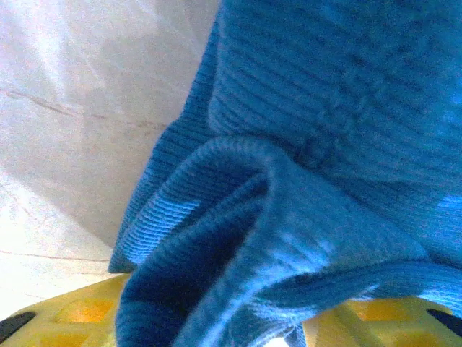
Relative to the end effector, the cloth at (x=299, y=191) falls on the right.
